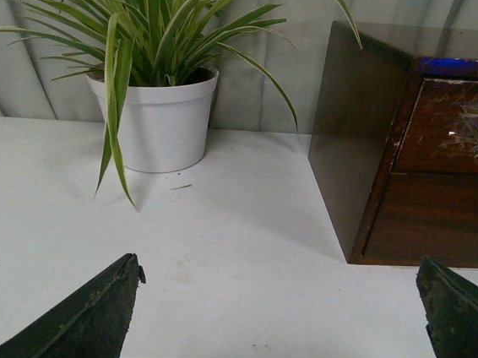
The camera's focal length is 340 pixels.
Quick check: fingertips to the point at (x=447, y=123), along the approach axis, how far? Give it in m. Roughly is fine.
Roughly 0.18 m
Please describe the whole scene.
A green plant with long, narrow leaves stands in a white pot at the back left of a white surface. A dark brown wooden piece of furniture or box is on the right, partly cut off by the edge of the photo. Two dark gripper fingers reach in from the lower corners, and the surface between them is mostly empty.
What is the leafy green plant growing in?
A white pot.
